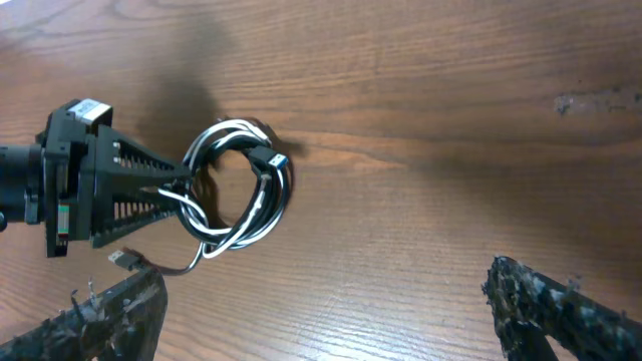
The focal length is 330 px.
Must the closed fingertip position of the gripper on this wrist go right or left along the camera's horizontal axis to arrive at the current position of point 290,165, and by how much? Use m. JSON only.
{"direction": "left", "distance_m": 0.024}

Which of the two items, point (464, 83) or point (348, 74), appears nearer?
point (464, 83)

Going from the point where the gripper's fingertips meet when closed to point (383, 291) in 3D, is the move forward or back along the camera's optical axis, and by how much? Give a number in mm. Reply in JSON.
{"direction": "forward", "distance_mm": 139}

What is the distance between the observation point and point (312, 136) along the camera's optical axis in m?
0.29

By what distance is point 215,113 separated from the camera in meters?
0.34

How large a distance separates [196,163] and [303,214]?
121 millimetres

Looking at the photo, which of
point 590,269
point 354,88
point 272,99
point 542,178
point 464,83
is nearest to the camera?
point 590,269

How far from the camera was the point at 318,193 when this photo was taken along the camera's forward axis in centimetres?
27.3

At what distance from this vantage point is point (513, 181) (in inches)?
8.63

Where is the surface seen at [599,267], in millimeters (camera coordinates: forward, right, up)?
(190, 166, -52)

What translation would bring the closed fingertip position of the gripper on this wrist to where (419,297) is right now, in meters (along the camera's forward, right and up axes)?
(0.129, 0.070, -0.047)

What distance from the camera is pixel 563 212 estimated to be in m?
0.20

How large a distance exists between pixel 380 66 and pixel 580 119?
14.9cm

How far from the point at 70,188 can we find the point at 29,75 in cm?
44.4

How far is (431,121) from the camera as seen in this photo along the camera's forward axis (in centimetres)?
25.1

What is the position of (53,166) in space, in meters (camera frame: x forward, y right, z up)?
(0.222, -0.182, 0.008)

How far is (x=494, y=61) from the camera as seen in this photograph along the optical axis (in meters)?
0.24

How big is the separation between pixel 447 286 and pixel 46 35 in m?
0.69

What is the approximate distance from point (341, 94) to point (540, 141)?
0.509 ft

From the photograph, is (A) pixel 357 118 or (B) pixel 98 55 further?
(B) pixel 98 55

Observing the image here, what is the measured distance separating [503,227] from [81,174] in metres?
0.29

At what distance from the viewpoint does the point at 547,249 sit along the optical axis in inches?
7.96

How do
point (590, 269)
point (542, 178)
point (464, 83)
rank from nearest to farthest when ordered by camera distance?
point (590, 269) < point (542, 178) < point (464, 83)

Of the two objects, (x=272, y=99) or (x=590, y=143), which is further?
(x=272, y=99)

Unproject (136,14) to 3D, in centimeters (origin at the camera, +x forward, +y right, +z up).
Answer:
(44.6, -25.0, 22.8)

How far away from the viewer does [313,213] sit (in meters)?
0.27

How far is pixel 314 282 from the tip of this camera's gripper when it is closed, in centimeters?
16.6
